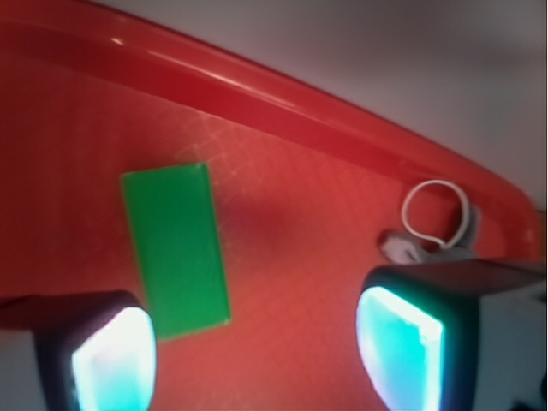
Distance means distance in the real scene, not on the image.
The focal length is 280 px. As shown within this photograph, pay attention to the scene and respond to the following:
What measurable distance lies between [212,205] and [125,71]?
0.056m

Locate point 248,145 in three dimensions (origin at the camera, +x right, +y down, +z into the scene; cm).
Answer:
(-0.5, -2.6, 11.7)

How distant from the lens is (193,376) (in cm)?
12.5

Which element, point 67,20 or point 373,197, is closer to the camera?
point 67,20

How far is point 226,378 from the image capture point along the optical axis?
0.130 meters

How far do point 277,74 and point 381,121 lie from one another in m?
0.050

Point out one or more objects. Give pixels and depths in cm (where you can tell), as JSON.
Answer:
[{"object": "white ring", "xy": [437, 215]}, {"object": "green block", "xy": [175, 249], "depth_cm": 10.5}]

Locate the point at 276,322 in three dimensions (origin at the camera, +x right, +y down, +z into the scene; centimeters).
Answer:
(0.8, 5.4, 13.3)

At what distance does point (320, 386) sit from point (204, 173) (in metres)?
0.129

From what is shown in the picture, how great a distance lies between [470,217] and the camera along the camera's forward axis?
13.5 centimetres

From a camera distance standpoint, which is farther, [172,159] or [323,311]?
[323,311]

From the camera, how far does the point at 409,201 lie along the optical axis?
14.3 centimetres

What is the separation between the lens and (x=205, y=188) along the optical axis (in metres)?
0.106

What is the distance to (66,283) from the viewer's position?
0.343 ft

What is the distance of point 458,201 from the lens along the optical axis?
14.3 cm

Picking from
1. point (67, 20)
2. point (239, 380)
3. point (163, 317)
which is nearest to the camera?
point (67, 20)

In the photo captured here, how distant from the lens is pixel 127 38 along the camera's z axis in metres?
0.087
